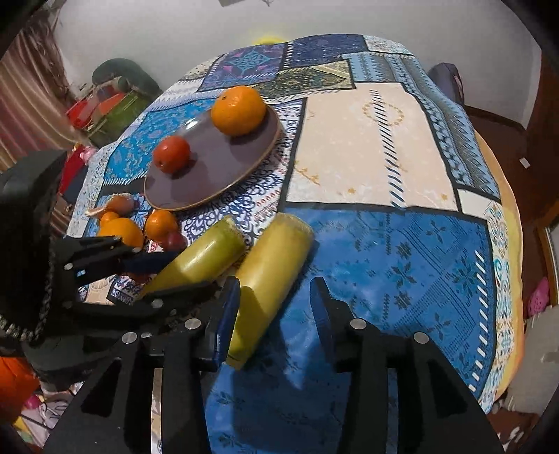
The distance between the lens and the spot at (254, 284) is 13.5 centimeters.
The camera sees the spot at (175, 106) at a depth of 43.9 centimeters.
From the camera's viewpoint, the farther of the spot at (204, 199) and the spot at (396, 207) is the spot at (204, 199).
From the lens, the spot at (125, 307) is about 10.0 centimeters away.
